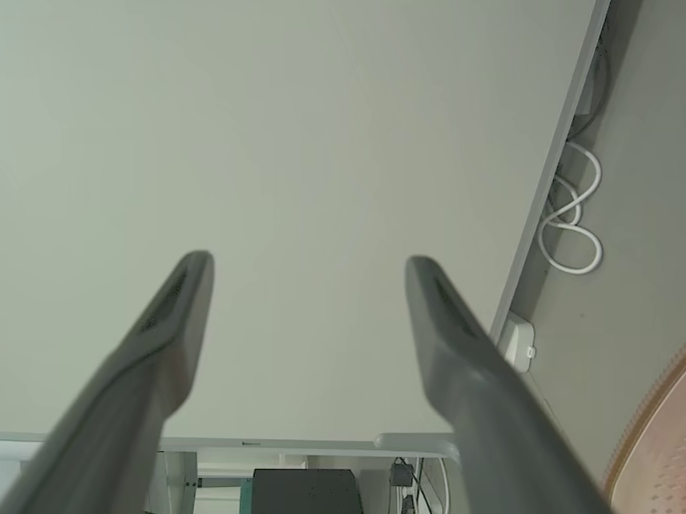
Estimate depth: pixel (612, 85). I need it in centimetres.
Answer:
71.2 centimetres, roughly.
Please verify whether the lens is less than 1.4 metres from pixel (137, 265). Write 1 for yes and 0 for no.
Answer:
1
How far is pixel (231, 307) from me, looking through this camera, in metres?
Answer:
Close to 0.800 metres.
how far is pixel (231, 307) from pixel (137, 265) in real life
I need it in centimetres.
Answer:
~16.3 centimetres
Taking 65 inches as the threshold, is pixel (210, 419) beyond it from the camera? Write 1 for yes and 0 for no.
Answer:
0
